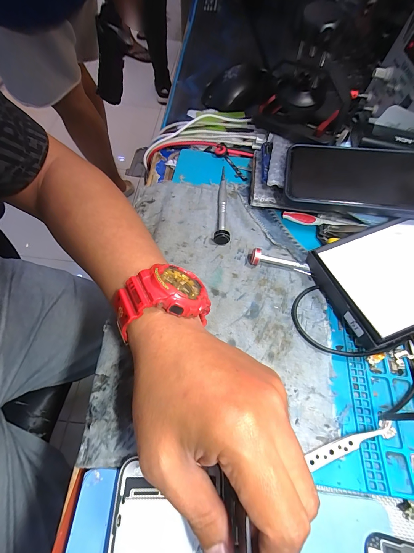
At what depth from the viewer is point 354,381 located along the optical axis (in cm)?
22.8

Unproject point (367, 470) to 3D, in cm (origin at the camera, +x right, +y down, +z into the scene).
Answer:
(11.7, 14.1, 19.4)

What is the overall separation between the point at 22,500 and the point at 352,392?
47.9cm

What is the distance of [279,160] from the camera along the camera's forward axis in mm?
311

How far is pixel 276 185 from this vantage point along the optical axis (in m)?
0.30

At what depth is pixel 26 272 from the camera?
1.540 ft

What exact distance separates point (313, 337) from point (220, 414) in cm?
14.9

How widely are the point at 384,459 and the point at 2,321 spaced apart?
0.49 meters

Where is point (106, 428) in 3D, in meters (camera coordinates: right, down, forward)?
(-0.074, 0.112, 0.197)

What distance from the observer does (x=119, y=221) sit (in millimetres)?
239

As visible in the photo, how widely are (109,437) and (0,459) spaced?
36.4 centimetres

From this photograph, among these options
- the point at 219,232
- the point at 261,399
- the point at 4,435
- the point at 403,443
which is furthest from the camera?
the point at 4,435

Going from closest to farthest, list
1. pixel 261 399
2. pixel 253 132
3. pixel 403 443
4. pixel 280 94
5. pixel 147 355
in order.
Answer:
pixel 261 399
pixel 147 355
pixel 403 443
pixel 280 94
pixel 253 132

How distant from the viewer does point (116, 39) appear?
719mm

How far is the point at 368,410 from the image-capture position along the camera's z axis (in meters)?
0.22

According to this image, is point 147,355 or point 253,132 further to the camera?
point 253,132

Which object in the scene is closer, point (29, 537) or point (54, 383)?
point (29, 537)

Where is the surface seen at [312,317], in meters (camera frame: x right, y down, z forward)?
(0.101, 0.040, 0.254)

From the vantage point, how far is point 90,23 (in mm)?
770

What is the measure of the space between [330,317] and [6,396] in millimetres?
509

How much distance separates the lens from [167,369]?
6.01 inches

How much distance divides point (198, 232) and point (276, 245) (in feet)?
0.29

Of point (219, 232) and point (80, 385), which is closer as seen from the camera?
point (219, 232)
